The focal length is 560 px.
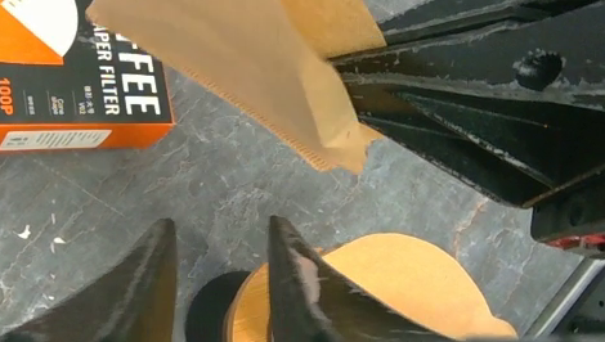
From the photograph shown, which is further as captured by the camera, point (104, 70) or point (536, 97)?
point (104, 70)

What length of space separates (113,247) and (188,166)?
9.1 cm

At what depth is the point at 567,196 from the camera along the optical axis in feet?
0.492

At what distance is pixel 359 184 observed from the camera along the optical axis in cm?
52.5

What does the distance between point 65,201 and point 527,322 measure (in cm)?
44.3

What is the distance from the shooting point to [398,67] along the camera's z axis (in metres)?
0.140

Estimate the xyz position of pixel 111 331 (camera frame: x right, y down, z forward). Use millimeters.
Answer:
(-26, 22, 74)

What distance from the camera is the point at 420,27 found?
14.1 centimetres

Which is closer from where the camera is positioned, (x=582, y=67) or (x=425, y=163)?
(x=582, y=67)

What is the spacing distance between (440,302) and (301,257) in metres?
0.179

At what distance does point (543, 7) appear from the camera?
0.122 metres

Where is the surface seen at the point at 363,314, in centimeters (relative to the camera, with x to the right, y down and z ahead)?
(0.9, 2.2, 8.7)

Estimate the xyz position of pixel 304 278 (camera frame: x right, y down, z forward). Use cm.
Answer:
(0.0, 1.9, 10.1)

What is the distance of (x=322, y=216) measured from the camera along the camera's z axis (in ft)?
1.643

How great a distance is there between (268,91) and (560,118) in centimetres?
7.1

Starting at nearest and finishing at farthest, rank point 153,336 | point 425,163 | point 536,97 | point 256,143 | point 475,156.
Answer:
point 153,336, point 536,97, point 475,156, point 256,143, point 425,163

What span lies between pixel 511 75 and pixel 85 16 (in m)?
0.343

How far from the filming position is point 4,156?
1.307 ft

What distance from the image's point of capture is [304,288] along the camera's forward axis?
0.316ft

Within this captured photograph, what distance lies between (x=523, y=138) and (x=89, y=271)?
0.348 m

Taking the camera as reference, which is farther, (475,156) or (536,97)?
(475,156)

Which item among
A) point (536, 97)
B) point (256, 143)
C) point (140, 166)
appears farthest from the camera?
point (256, 143)

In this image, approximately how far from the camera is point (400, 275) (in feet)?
0.870
